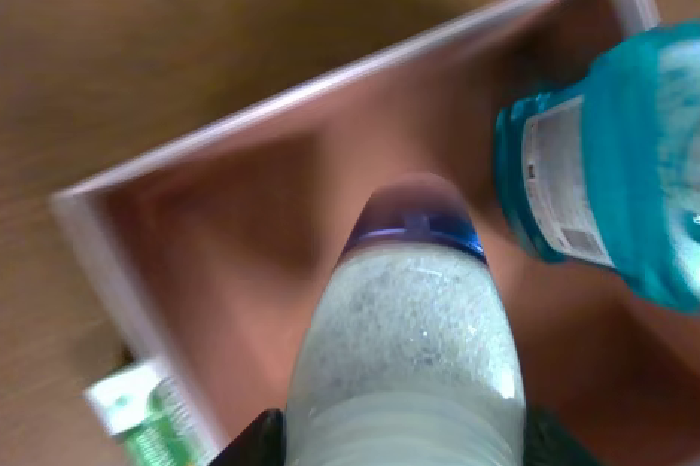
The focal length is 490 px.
1. Which direction in the camera image, left or right, would you advise sending the gripper so it ends up farther from the green packet at pixel (136, 402)?
right
2. Suppose a robot must pull the box at pixel (209, 225), not push it, so it ends up further off-centre in the image. Which side of the box at pixel (209, 225) should the gripper hold, left or right?
left
